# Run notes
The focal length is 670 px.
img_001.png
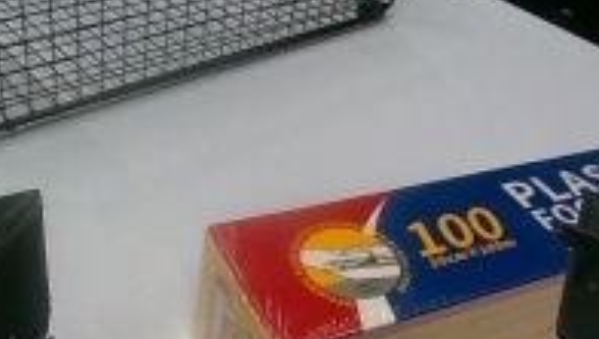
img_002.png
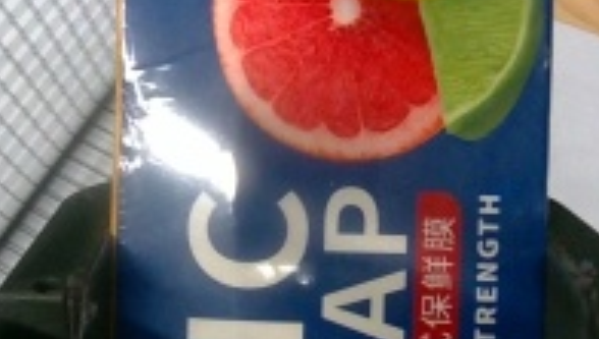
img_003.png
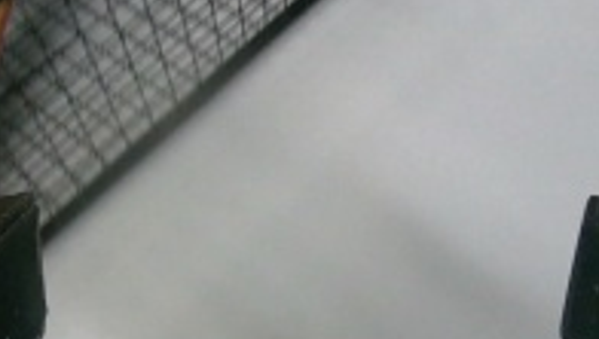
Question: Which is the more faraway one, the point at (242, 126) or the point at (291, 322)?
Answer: My answer is the point at (242, 126).

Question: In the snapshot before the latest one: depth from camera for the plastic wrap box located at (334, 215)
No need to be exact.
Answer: Roughly 0.08 meters from the viewpoint.

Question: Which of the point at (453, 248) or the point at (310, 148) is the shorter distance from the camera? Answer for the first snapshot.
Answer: The point at (453, 248), I think.

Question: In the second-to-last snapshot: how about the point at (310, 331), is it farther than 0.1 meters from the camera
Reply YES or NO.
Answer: NO

